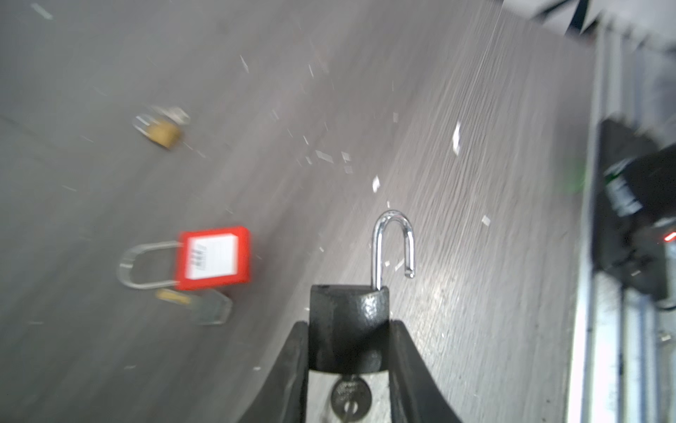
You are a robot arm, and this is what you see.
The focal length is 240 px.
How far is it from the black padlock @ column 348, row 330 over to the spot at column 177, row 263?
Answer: about 0.16m
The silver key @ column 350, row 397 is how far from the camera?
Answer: about 0.09m
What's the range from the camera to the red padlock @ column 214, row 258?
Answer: about 0.17m
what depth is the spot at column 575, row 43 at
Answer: about 0.36m
